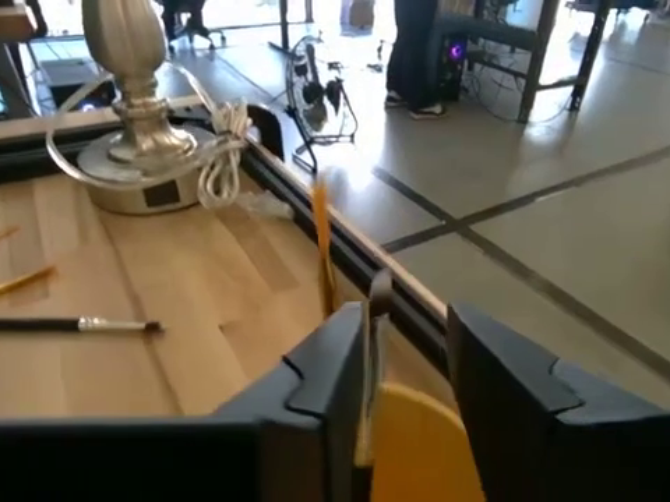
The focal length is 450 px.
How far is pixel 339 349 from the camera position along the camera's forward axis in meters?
0.078

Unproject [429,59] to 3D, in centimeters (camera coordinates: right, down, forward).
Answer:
(64.0, -130.0, 301.1)

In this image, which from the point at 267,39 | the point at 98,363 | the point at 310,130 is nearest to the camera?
the point at 98,363

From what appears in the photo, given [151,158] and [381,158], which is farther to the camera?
[381,158]

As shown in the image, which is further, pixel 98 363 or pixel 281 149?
pixel 281 149

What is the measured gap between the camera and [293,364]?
2.89 inches

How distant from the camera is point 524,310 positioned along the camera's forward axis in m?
1.456

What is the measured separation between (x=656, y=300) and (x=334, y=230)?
5.227 ft

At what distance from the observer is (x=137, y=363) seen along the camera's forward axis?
0.894 ft

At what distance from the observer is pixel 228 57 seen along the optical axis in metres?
3.882

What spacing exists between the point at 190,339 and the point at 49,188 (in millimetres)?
268

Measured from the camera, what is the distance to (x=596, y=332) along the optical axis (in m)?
1.367

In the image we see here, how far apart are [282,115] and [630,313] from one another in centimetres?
213.5

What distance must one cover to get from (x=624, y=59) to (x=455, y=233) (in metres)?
3.596

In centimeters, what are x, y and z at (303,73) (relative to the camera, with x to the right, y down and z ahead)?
(-15.4, -89.8, 229.7)

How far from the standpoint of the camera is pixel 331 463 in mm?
64

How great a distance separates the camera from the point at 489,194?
2092 millimetres
